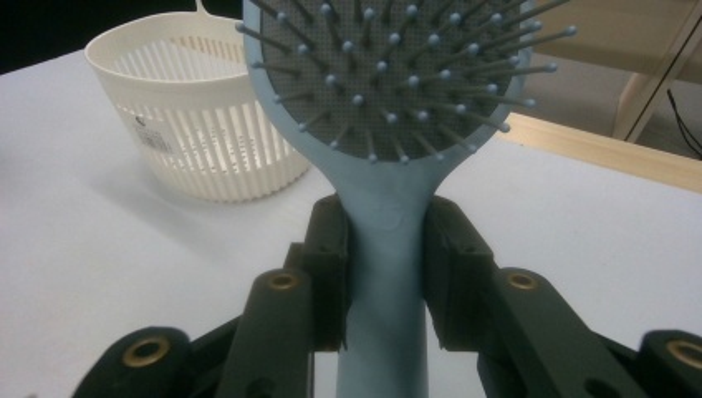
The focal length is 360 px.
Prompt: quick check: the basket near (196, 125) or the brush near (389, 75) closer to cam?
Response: the brush

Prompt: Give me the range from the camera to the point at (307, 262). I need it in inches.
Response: ~2.9 inches

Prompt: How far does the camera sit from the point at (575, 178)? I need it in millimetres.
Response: ~306 millimetres

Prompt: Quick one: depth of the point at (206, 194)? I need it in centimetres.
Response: ~27.7 centimetres

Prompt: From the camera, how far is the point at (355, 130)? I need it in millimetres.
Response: ~83 millimetres

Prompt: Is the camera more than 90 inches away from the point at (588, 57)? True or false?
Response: false

